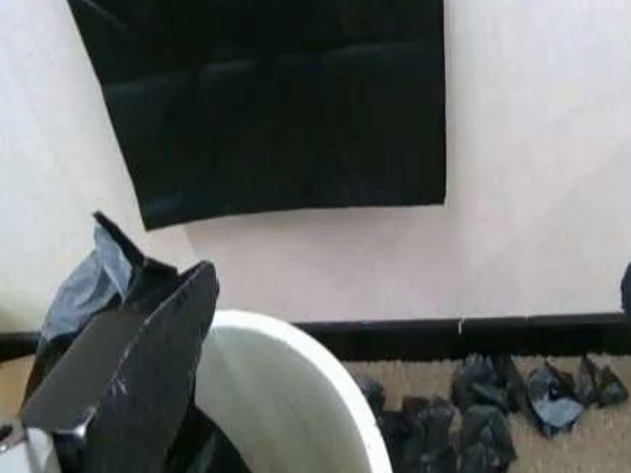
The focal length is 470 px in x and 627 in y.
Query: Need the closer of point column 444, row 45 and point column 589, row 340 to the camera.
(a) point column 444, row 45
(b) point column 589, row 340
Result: a
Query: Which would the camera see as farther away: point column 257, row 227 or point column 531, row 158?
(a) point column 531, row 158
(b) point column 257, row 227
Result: b
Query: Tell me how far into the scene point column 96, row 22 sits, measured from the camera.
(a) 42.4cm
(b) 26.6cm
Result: a
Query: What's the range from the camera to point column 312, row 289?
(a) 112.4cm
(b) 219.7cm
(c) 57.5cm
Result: c
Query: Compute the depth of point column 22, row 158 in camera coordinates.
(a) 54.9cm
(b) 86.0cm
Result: a
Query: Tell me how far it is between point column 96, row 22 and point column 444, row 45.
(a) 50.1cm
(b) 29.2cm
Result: b
